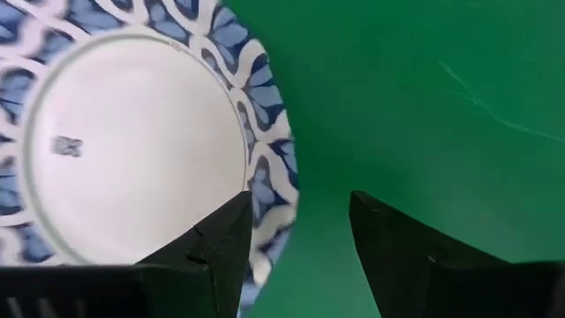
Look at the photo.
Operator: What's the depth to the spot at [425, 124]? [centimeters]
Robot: About 15.3 cm
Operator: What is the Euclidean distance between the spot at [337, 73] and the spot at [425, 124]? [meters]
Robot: About 0.055 m
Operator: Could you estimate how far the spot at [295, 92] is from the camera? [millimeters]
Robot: About 161 mm
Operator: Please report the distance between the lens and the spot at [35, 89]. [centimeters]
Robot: About 14.6 cm
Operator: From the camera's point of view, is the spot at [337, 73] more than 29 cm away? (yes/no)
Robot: No
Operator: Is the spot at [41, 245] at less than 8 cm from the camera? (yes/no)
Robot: No
